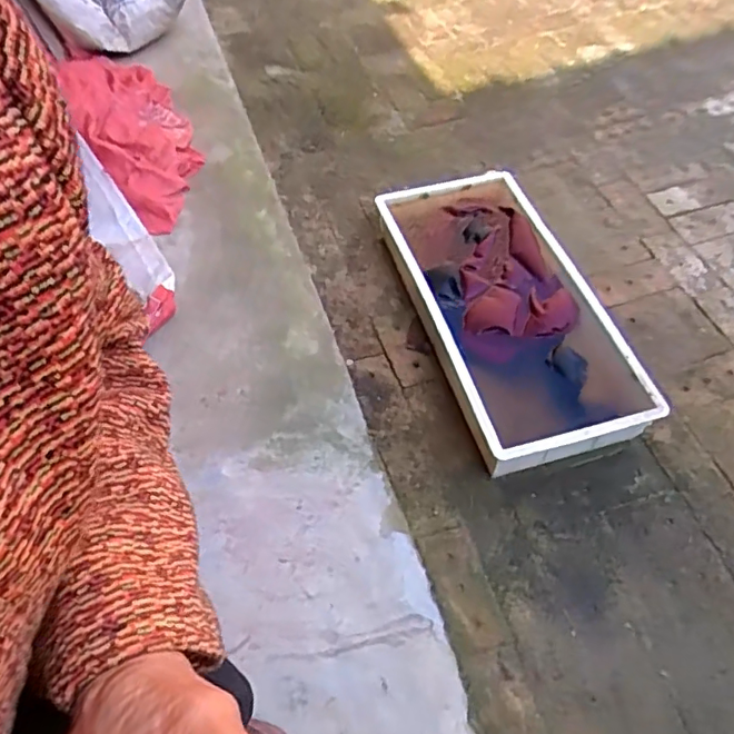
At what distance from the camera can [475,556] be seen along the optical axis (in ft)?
4.029

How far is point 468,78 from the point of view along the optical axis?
2.326 m

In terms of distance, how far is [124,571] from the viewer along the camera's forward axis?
26.6cm

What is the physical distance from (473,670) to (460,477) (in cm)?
36.9

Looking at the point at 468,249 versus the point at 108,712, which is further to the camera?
the point at 468,249

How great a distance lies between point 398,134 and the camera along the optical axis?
6.836 feet

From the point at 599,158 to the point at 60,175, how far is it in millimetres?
2037

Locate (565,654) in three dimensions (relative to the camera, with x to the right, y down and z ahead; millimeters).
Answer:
(355, 515, 1132)

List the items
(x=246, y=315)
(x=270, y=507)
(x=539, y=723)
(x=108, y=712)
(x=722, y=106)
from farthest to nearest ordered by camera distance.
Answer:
(x=722, y=106)
(x=246, y=315)
(x=270, y=507)
(x=539, y=723)
(x=108, y=712)

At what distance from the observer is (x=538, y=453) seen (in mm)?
1256

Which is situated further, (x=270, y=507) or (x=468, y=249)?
(x=468, y=249)

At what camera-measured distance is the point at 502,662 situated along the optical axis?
1.119 m

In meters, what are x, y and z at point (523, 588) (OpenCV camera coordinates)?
(0.297, 0.422, 1.201)

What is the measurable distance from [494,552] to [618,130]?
1.615m

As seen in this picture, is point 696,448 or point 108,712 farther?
point 696,448

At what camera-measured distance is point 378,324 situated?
1.564 m

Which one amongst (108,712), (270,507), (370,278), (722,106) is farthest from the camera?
(722,106)

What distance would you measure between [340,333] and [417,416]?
0.967ft

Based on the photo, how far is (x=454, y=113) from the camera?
6.861 feet

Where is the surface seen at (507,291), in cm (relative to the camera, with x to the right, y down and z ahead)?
(32.9, -17.5, 147.7)

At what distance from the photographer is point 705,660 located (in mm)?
1116

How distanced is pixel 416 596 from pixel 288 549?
25.4cm

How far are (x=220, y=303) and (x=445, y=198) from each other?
26.90 inches
